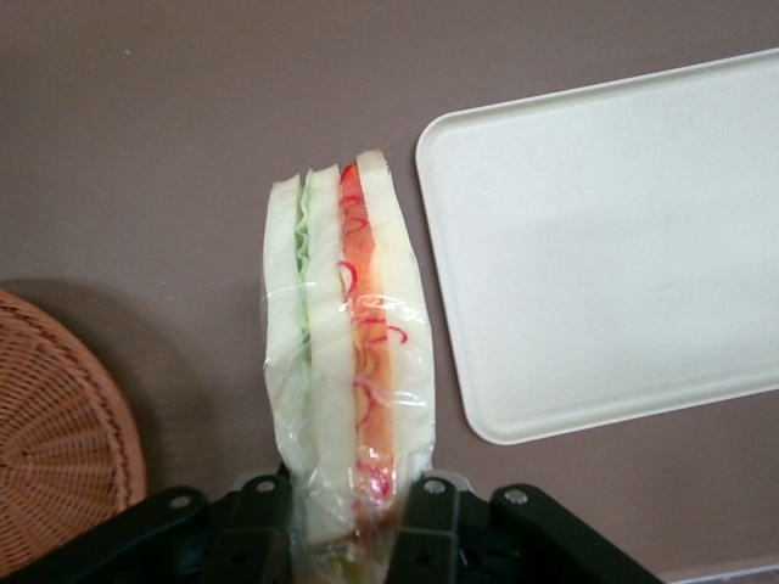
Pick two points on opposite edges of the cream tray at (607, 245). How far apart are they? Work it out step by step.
Physical span ≈ 27.1 cm
Opposite edges: (592, 86), (658, 413)
Apparent span = √((658 − 592)² + (413 − 86)²) = 334 px
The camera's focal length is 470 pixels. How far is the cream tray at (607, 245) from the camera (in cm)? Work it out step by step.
Depth = focal length × physical span / apparent span = 470 × 27.1 / 334 = 38.1 cm
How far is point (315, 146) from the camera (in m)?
0.375
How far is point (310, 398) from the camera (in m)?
0.126
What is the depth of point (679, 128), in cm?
37.7
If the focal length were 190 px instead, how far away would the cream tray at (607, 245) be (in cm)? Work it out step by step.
Depth = focal length × physical span / apparent span = 190 × 27.1 / 334 = 15.4 cm
